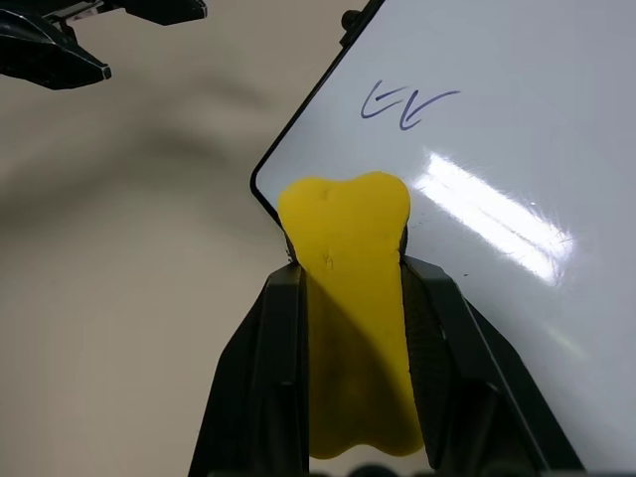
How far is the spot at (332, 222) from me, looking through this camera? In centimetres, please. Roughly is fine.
10 centimetres
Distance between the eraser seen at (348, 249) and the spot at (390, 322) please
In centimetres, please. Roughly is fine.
2 centimetres
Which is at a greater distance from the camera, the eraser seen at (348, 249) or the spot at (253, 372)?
The eraser seen at (348, 249)
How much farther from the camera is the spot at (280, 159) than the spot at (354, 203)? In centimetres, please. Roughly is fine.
12 centimetres
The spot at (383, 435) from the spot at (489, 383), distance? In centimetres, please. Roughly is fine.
4 centimetres
